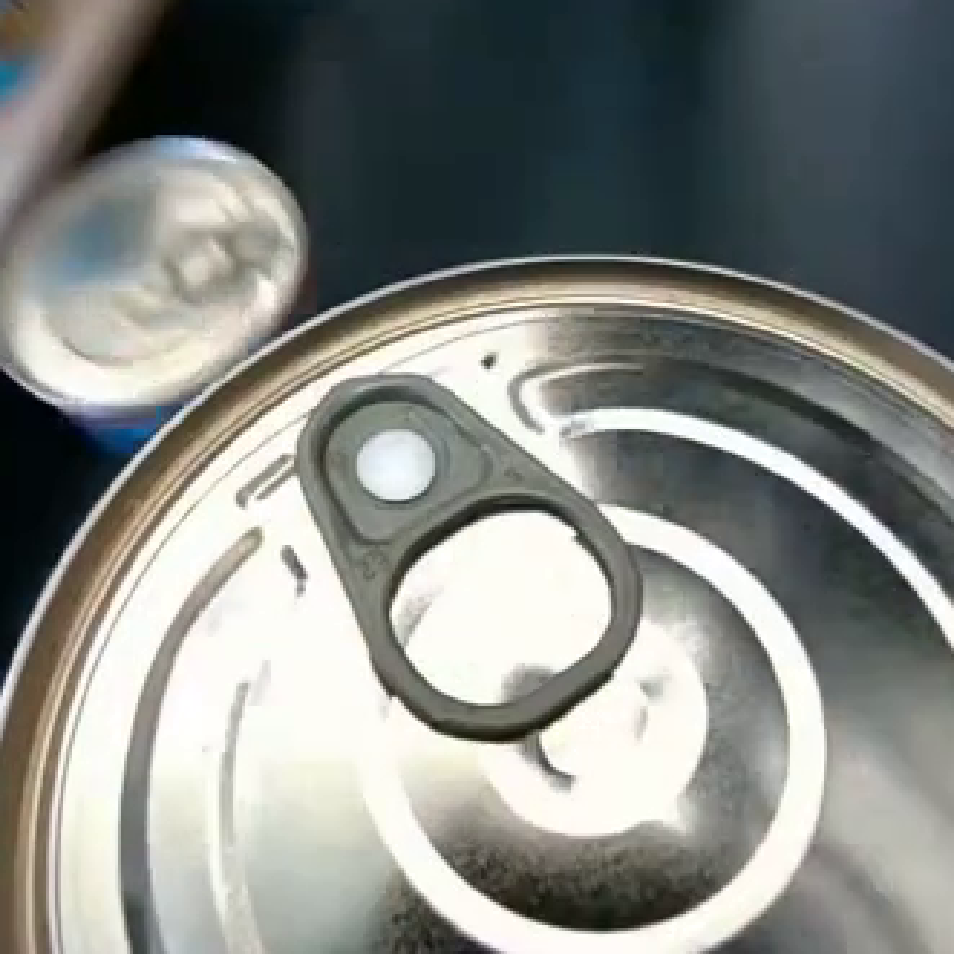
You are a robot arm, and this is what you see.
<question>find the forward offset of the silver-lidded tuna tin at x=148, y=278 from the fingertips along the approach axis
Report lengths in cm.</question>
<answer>14.9 centimeters</answer>
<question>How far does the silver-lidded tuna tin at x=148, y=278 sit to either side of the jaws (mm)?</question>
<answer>Left 100 millimeters</answer>
